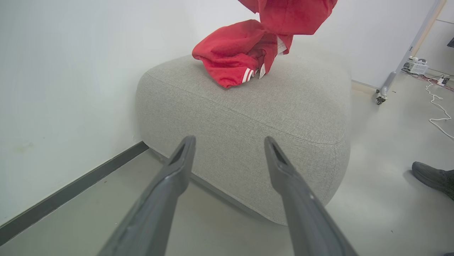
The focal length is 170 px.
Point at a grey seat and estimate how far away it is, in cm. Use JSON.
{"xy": [248, 117], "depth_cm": 34.9}
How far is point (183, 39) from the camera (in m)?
0.607
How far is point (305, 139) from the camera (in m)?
0.321
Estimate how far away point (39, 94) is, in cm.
34.5
